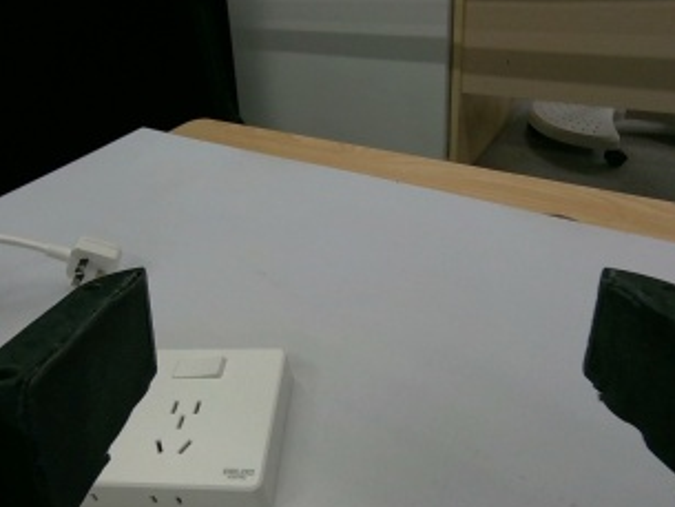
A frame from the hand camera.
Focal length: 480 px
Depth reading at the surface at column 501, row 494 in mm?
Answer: 226
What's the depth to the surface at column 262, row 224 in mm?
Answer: 437
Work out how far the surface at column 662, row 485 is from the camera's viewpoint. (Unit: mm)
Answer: 222
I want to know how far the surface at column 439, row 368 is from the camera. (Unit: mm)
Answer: 288
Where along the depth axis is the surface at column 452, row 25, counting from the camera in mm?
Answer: 1331
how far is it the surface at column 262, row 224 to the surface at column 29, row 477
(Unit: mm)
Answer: 383
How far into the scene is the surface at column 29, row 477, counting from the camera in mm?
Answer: 59
